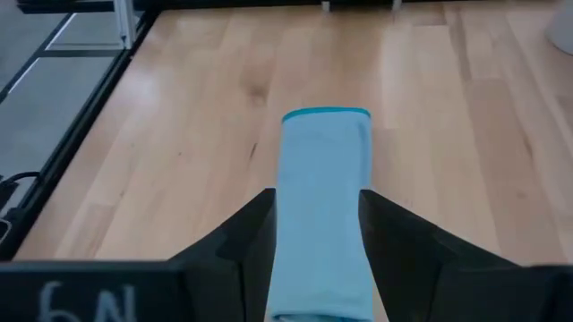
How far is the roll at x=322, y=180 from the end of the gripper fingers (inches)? 6.4
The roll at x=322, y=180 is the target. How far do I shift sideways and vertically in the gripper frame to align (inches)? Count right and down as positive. (0.9, 2.2)
